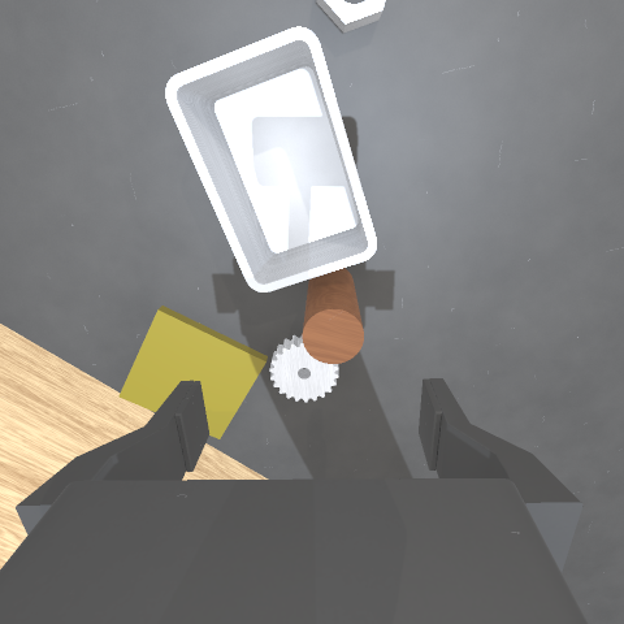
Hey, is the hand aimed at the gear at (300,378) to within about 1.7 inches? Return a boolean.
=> False
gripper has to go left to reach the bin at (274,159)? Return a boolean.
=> True
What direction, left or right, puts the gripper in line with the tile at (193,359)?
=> Left
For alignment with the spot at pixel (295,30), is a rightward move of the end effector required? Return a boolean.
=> False
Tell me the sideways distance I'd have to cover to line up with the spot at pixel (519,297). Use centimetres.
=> Right 15.5 centimetres
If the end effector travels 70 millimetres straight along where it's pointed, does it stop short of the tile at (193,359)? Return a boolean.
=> True
